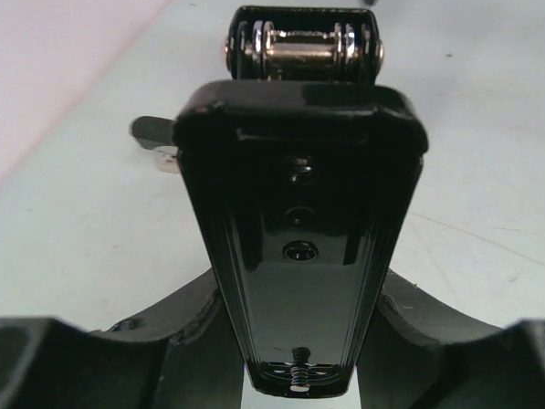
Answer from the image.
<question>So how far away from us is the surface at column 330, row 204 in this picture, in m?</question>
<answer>Approximately 0.062 m.</answer>
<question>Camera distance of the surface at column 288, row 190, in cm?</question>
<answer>Approximately 6.1 cm.</answer>
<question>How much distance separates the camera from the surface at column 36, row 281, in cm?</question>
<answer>Approximately 43.5 cm.</answer>
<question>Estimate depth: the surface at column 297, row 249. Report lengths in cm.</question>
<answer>Approximately 7.1 cm.</answer>
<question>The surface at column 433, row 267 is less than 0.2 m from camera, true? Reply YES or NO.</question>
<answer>NO.</answer>
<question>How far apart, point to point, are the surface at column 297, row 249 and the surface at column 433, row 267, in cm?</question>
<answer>Approximately 24.5 cm.</answer>
